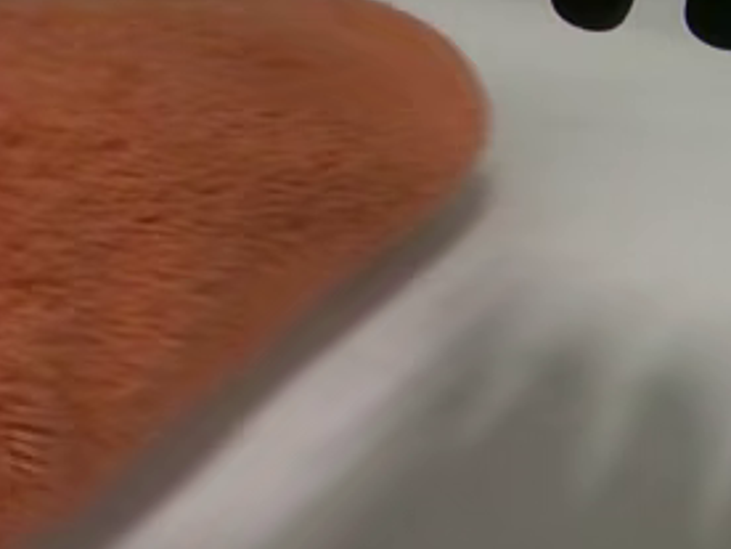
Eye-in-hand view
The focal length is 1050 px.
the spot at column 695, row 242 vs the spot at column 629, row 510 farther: The spot at column 695, row 242
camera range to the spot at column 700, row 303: 25.9cm
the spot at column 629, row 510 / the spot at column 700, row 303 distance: 9.2cm
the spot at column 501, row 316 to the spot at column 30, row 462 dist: 11.5cm
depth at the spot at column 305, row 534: 17.1cm
